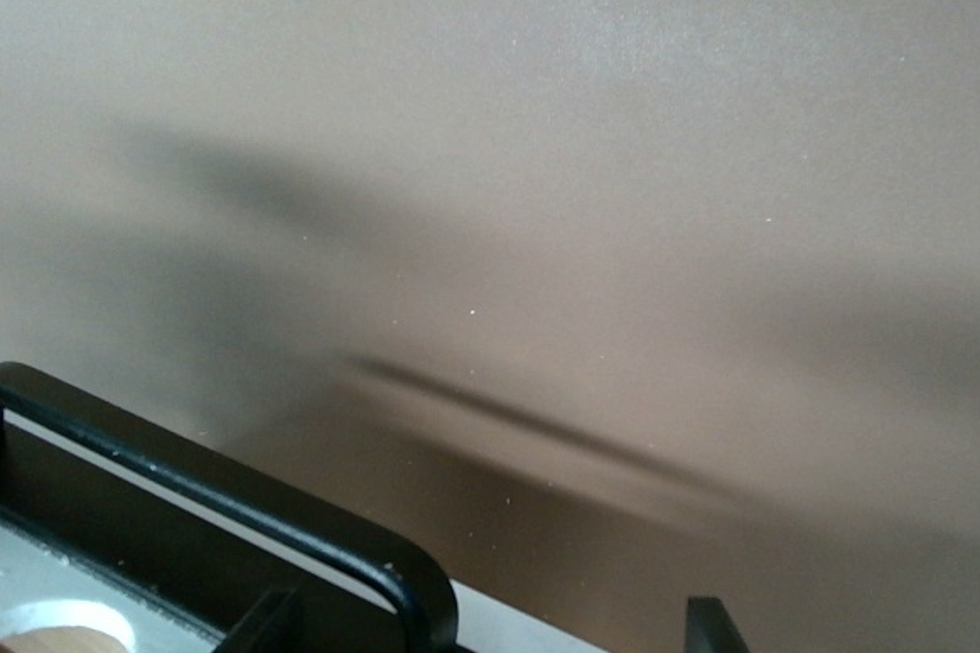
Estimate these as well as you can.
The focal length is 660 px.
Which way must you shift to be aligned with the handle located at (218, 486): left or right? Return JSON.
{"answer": "left"}
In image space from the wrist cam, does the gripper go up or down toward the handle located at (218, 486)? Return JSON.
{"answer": "up"}
